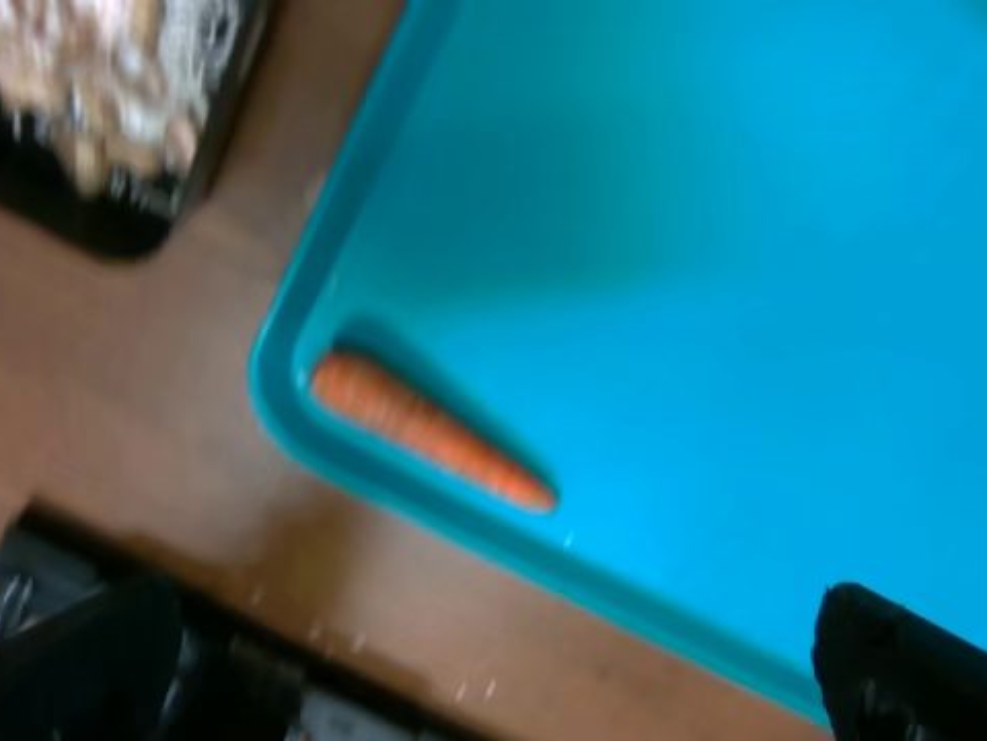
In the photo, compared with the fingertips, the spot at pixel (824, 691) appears lower.
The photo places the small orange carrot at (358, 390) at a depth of 275 mm.
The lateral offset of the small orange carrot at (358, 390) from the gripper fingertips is 57 mm to the left.
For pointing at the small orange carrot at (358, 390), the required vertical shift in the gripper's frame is down.
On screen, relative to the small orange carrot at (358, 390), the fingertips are lower.
